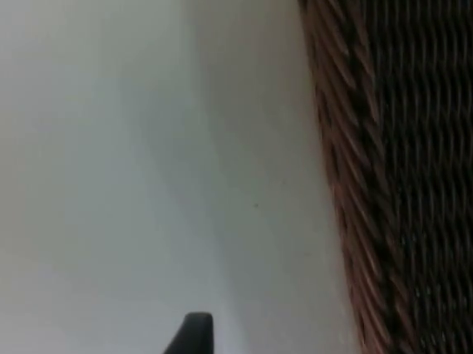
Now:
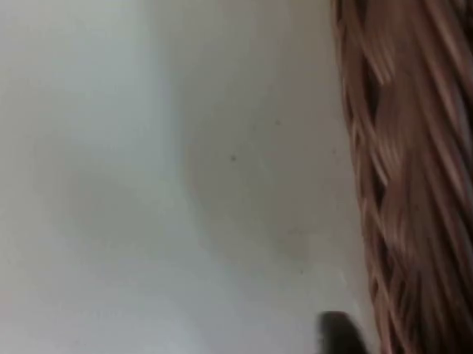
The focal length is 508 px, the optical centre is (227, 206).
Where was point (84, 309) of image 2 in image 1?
[162, 301]
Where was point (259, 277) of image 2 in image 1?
[274, 285]
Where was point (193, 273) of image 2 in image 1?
[230, 281]
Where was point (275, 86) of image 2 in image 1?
[282, 161]
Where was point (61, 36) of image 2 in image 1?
[153, 135]
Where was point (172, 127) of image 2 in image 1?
[217, 187]
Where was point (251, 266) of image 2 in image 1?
[268, 277]
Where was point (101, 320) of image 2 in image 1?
[172, 309]
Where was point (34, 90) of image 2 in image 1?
[137, 167]
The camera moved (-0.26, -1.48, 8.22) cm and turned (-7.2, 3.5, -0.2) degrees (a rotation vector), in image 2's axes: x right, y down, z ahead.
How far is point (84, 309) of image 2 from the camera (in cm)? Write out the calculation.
Match in image 1: (162, 301)
Lens distortion: small
Corrected for the turn = (162, 301) rotated by (7.2, -3.5, 0.2) degrees = (131, 236)
Disparity in y = 236 - 309 = -73 px
Pixels from centre = 236 - 206 = 30 px
Depth = (focal length * move down - pixels from centre * move ahead) / disparity = (508 * (-1.48) - 30 * 8.22) / (-73) = (-751.84 - 246.6) / (-73) = -998.44 / (-73) = 13.7 cm
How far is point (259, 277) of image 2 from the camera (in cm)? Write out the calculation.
Match in image 1: (274, 285)
Lens distortion: small
Corrected for the turn = (274, 285) rotated by (7.2, -3.5, 0.2) degrees = (242, 220)
Disparity in y = 220 - 277 = -57 px
Pixels from centre = 220 - 206 = 14 px
Depth = (focal length * move down - pixels from centre * move ahead) / disparity = (508 * (-1.48) - 14 * 8.22) / (-57) = (-751.84 - 115.08) / (-57) = -866.92 / (-57) = 15.2 cm
